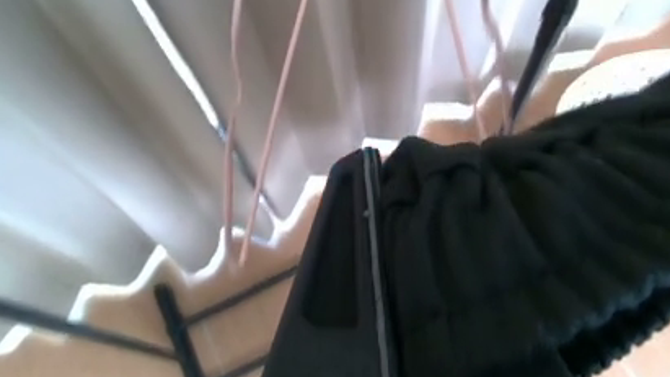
please estimate depth for the point at (x=310, y=77)
I need it in centimeters. A rough figure will do. 99 cm
Answer this for the image: the point at (x=136, y=43) closer to the camera than the point at (x=124, y=175)? Yes
The point at (x=307, y=165) is how far from the camera in centimeters? A rough figure will do. 134 cm
What's the camera's distance to the point at (x=201, y=43) in centimeters? A rough figure will do. 76 cm
Estimate depth: the point at (x=127, y=36). I need it in centimeters. A rough figure will do. 70 cm
Camera-to-point at (x=626, y=30) range in centimeters? A rough figure will do. 151 cm
